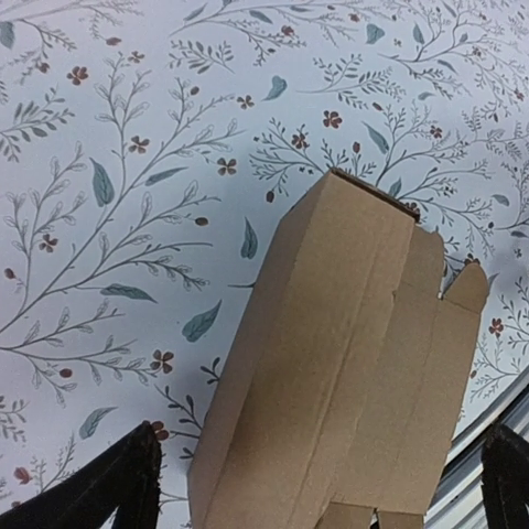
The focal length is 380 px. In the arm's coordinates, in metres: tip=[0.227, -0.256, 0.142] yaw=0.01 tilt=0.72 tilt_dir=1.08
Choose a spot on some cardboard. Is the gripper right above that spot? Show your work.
Cardboard: pixel (288, 402)
Spot straight below the gripper: (273, 415)
Gap right in the picture ≈ 0.006 m
Gap up in the picture ≈ 0.005 m
Picture right, in the arm's axes = (cos(yaw), sin(yaw)) = (cos(0.01), sin(0.01)) = (1.000, 0.010)
Picture up, in the arm's axes = (-sin(yaw), cos(yaw)) = (-0.010, 1.000)
Move = gap right × picture right + gap up × picture up = 0.006 × (1.000, 0.010) + 0.005 × (-0.010, 1.000) = (0.006, 0.005) m
New position = tip + move = (0.227, -0.256) + (0.006, 0.005) = (0.233, -0.251) m
Distance to move = √(0.006² + 0.005²) = 0.008 m
Lined up (within 0.02 m)? 0.008 < 0.02, so yes
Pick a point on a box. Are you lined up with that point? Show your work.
Box: pixel (388, 474)
Spot straight below the gripper: (273, 415)
Gap right in the picture ≈ 0.111 m
Gap up in the picture ≈ -0.078 m
Picture right, in the arm's axes = (cos(yaw), sin(yaw)) = (cos(0.01), sin(0.01)) = (1.000, 0.010)
Picture up, in the arm's axes = (-sin(yaw), cos(yaw)) = (-0.010, 1.000)
Move = gap right × picture right + gap up × picture up = 0.111 × (1.000, 0.010) + (-0.078) × (-0.010, 1.000) = (0.112, -0.077) m
New position = tip + move = (0.227, -0.256) + (0.112, -0.077) = (0.339, -0.333) m
Distance to move = √(0.112² + (-0.077)²) = 0.136 m
Lined up (within 0.02 m)? 0.136 ≥ 0.02, so no
